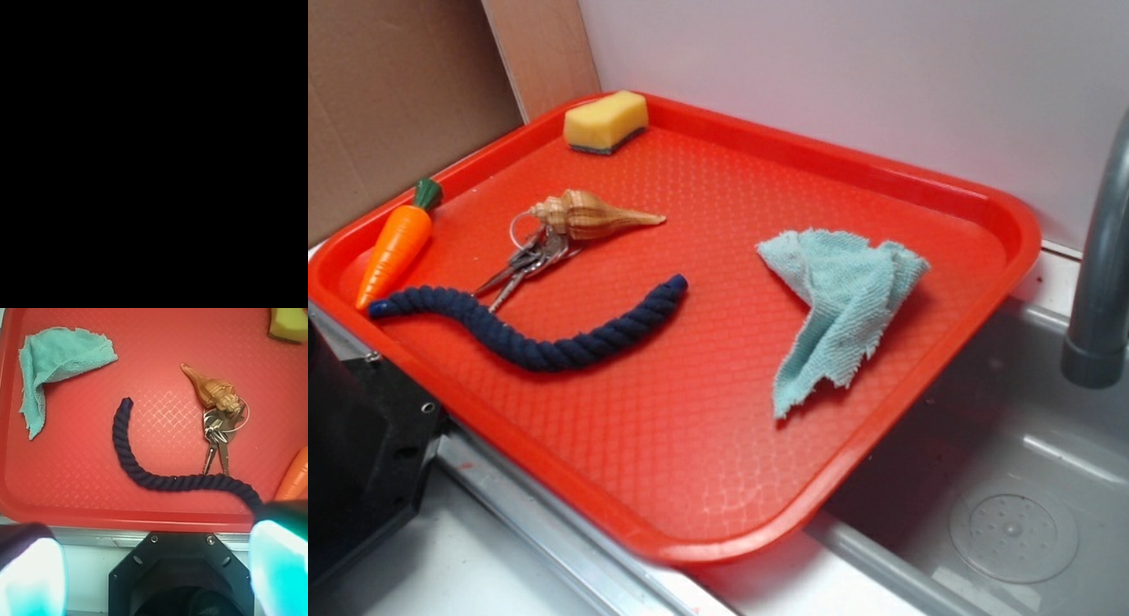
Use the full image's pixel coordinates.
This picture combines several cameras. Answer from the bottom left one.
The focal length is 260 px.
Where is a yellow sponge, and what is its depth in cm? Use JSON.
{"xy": [290, 316], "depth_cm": 28.9}
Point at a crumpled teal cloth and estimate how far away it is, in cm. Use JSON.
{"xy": [50, 367], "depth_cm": 29.4}
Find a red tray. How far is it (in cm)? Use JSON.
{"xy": [157, 312], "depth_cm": 31.2}
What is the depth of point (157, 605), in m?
0.21
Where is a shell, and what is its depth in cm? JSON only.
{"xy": [214, 391], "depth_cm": 27.0}
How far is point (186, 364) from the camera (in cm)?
30.2
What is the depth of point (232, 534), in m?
0.28
